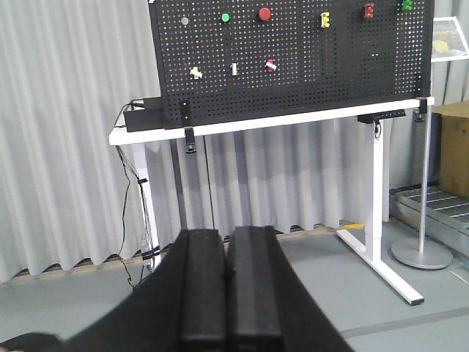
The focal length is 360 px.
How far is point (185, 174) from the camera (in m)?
1.946
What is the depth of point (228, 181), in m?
2.013
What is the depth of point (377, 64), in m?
1.278
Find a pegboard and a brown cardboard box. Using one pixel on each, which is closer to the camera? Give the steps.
Pegboard: at (359, 61), depth ≈ 126.2 cm
Brown cardboard box: at (455, 131), depth ≈ 196.9 cm
Compare the depths: 126.2 < 196.9
Closer: pegboard
